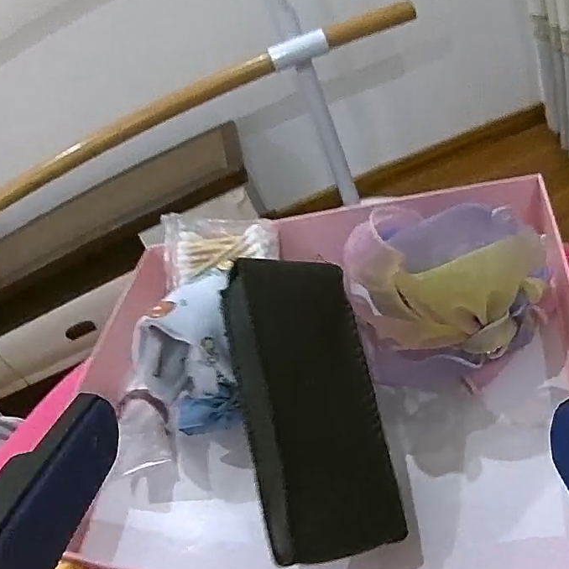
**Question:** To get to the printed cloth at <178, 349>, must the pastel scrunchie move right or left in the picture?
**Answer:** left

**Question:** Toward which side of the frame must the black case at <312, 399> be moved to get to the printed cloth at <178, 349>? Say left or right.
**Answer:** left

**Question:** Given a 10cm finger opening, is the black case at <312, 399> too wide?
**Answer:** no

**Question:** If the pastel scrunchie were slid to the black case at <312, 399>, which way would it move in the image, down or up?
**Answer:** down

